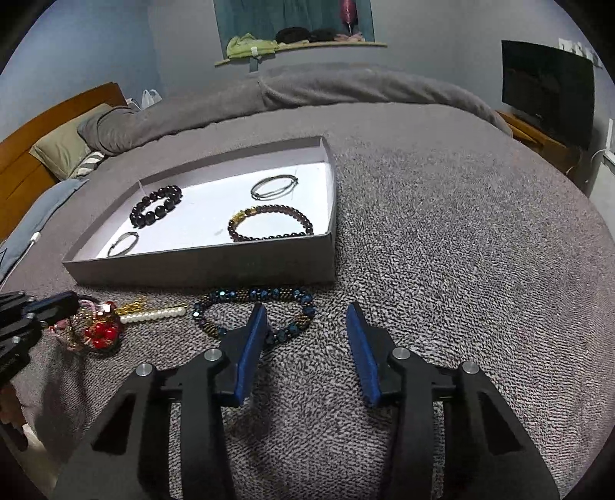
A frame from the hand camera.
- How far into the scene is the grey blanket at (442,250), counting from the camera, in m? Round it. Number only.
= 0.14
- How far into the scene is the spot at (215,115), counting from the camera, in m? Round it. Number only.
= 0.68
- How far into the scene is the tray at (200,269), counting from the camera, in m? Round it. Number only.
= 0.14
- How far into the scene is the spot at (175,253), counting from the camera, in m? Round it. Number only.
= 0.13
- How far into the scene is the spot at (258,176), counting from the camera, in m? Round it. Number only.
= 0.27
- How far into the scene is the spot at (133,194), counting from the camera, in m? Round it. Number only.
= 0.29
